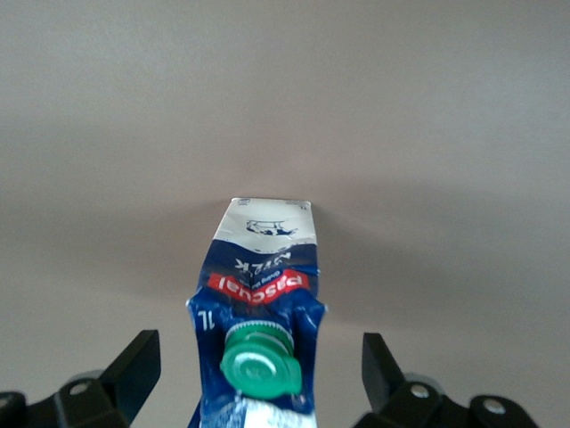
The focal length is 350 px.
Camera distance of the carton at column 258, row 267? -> Approximately 19.3 centimetres.
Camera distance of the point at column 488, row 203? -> Approximately 32.6 centimetres.
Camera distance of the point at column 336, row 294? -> Approximately 35.5 centimetres.
